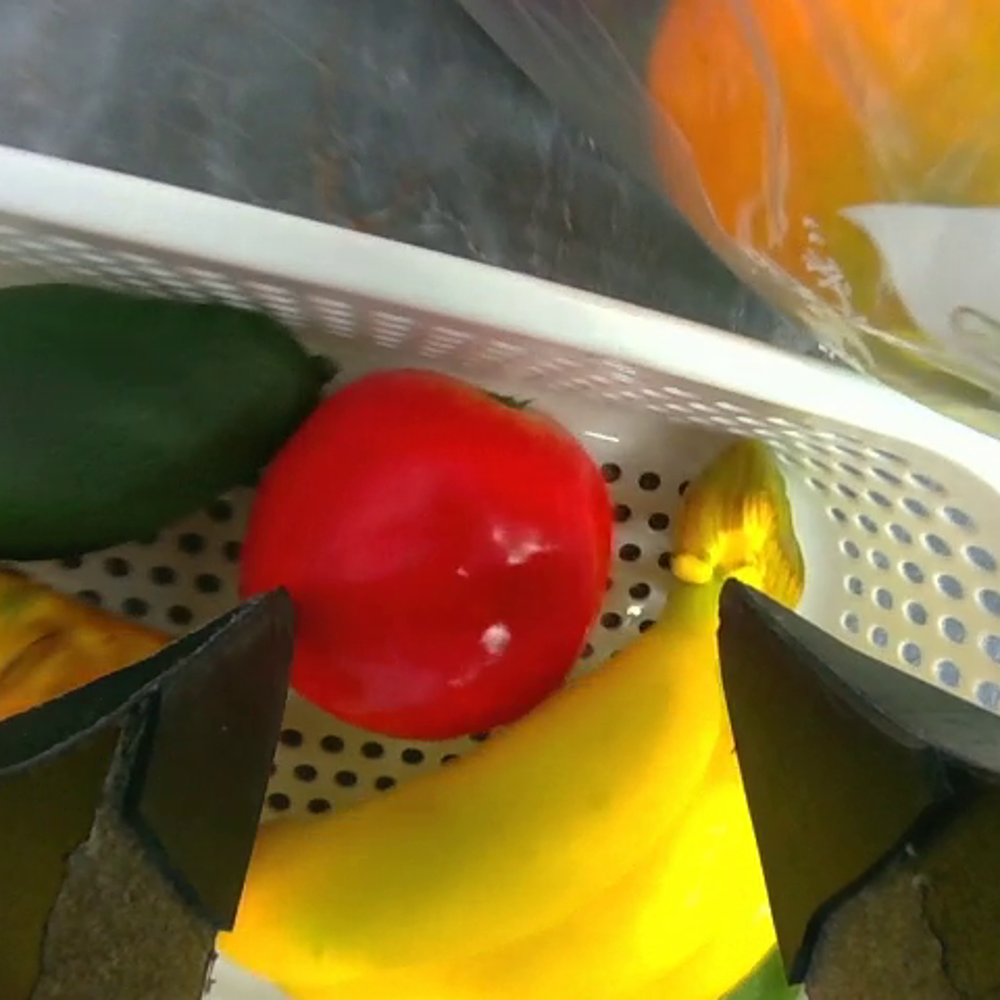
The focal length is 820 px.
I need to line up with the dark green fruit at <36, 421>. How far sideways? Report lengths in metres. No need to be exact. left: 0.09 metres
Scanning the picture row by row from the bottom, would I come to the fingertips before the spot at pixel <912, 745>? no
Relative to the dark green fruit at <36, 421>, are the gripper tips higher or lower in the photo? lower
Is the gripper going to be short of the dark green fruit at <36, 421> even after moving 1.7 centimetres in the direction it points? yes
